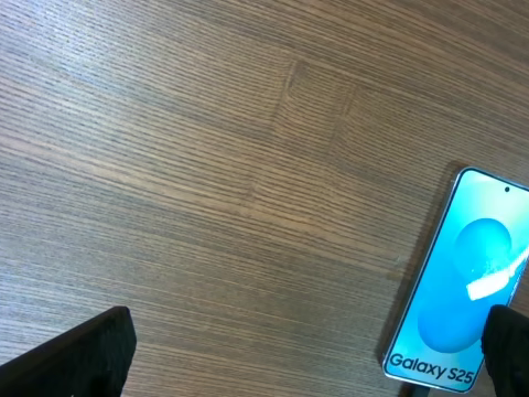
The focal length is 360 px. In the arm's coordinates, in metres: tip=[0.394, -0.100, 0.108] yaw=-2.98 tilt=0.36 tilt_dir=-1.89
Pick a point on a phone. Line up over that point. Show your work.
Phone: at (492, 222)
Spot straight below the gripper: (274, 227)
Offset right in the picture ≈ 0.141 m
Offset up in the picture ≈ 0.001 m
Picture right, in the arm's axes = (cos(yaw), sin(yaw)) = (cos(-2.98), sin(-2.98)) = (-0.987, -0.161)
Picture up, in the arm's axes = (-sin(yaw), cos(yaw)) = (0.161, -0.987)
Move = offset right × picture right + offset up × picture up = 0.141 × (-0.987, -0.161) + 0.001 × (0.161, -0.987) = (-0.139, -0.024) m
New position = tip + move = (0.394, -0.100) + (-0.139, -0.024) = (0.255, -0.124) m
Length of the move = √((-0.139)² + (-0.024)²) = 0.141 m
Lined up before the move (within 0.02 m)? 0.141 ≥ 0.02, so no
